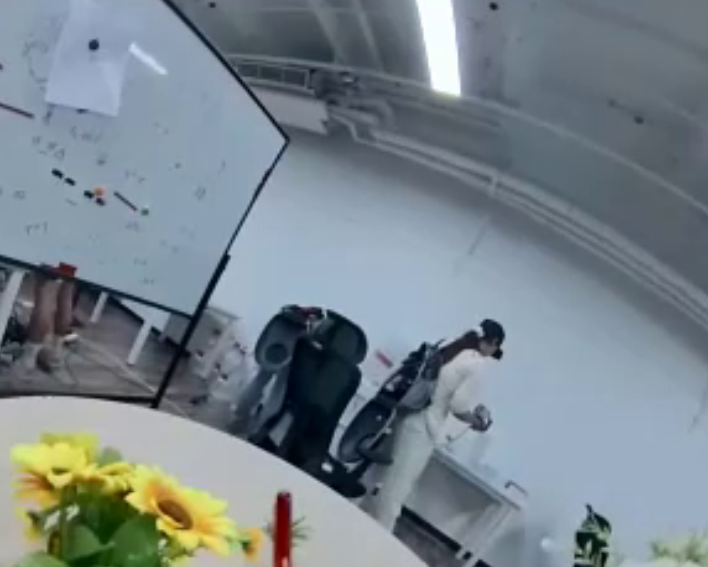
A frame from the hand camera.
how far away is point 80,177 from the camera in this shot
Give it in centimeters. 91.8
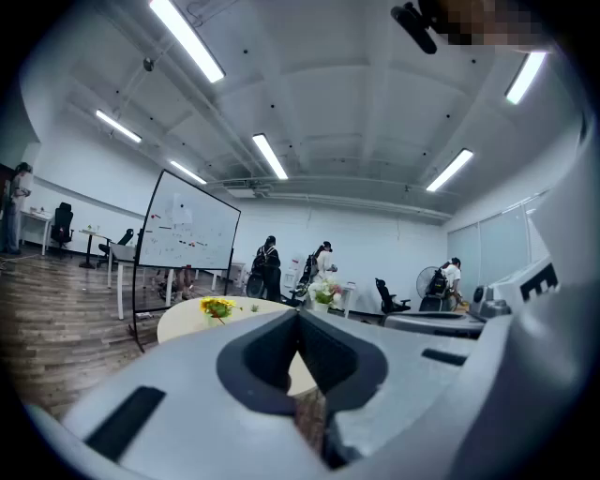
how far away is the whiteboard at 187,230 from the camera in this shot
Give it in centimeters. 124.0
